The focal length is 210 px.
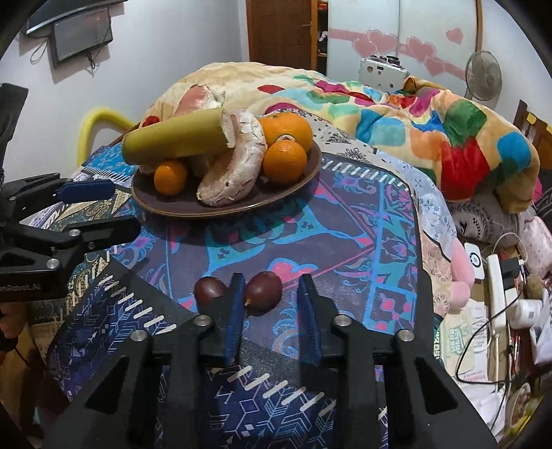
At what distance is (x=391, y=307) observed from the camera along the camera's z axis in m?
0.110

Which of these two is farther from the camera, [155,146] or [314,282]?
[155,146]

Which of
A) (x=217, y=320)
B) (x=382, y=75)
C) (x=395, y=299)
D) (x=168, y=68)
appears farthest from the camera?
(x=168, y=68)

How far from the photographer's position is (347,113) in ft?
1.374

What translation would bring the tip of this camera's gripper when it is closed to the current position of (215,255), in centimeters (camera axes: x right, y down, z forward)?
(-3.9, -1.8, 1.6)

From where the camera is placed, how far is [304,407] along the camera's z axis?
0.078 m

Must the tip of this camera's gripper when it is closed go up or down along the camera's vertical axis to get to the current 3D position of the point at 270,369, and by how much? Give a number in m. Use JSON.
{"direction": "down", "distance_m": 0.036}

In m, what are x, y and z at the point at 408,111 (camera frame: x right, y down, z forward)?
(0.524, -0.443, 0.585)

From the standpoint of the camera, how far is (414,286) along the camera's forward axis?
11.8 centimetres

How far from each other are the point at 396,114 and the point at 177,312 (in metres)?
0.625

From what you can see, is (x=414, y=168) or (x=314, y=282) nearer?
(x=314, y=282)

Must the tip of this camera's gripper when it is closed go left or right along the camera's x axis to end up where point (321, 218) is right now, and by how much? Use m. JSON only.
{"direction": "right", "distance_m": 0.039}

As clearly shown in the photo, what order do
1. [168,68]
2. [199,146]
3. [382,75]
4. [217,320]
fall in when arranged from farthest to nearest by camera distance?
[168,68] → [382,75] → [199,146] → [217,320]

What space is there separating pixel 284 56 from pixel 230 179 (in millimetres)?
2683

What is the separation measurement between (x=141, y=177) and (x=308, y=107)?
40.0 cm

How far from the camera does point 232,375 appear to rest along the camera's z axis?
0.091 m

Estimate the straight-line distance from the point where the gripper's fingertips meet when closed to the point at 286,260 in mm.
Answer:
22

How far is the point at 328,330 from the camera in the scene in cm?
7.3

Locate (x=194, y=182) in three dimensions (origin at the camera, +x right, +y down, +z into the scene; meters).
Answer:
(-0.071, -0.044, 0.190)

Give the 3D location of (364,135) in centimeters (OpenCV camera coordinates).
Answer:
(21.2, -20.9, 40.9)

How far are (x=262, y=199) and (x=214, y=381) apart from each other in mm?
125

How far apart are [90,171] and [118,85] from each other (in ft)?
4.013

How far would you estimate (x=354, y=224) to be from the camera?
0.158m

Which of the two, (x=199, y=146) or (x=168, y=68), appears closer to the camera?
(x=199, y=146)

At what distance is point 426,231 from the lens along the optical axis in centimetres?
31.7

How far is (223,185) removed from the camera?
151mm

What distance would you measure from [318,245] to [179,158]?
134 millimetres
